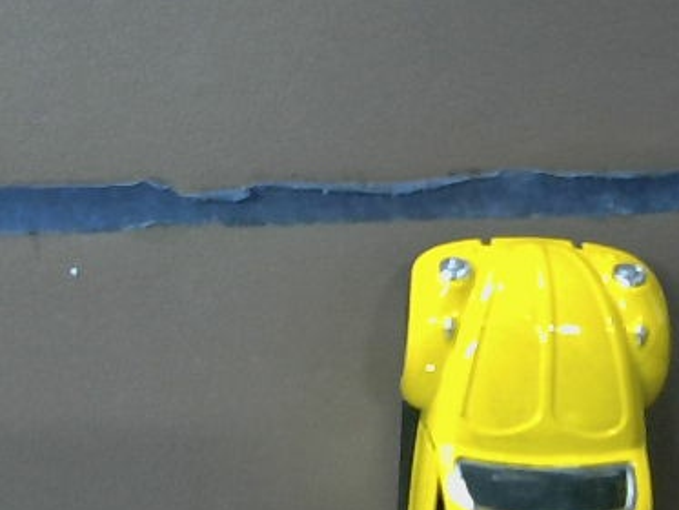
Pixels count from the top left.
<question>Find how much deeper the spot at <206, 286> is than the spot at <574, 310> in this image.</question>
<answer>0.9 in</answer>
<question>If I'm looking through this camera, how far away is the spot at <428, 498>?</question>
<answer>5.9 in</answer>
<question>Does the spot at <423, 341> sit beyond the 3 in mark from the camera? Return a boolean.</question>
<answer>true</answer>
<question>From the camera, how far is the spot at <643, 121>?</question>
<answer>6.3 in</answer>
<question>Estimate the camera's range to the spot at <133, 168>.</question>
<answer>6.5 in</answer>
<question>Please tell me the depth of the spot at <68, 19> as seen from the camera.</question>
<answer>6.3 in</answer>
